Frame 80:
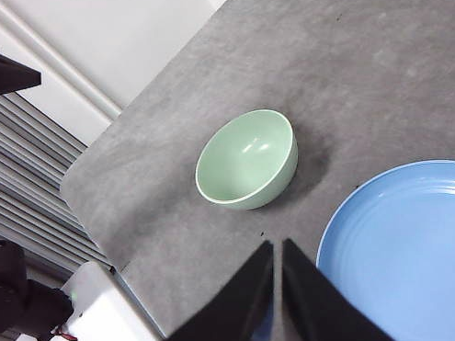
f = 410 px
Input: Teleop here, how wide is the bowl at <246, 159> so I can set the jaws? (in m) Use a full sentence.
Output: The width across the bowl at <246, 159> works out to 0.132 m.
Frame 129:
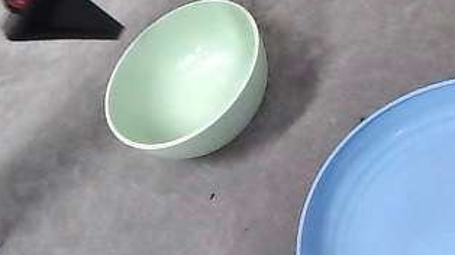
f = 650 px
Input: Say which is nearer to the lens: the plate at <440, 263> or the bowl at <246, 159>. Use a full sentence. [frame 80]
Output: Comparing the plate at <440, 263> and the bowl at <246, 159>, the smaller distance from the camera belongs to the plate.
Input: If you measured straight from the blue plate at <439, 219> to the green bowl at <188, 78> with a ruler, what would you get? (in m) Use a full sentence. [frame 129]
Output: The segment joining the blue plate at <439, 219> and the green bowl at <188, 78> has a length of 0.251 m.
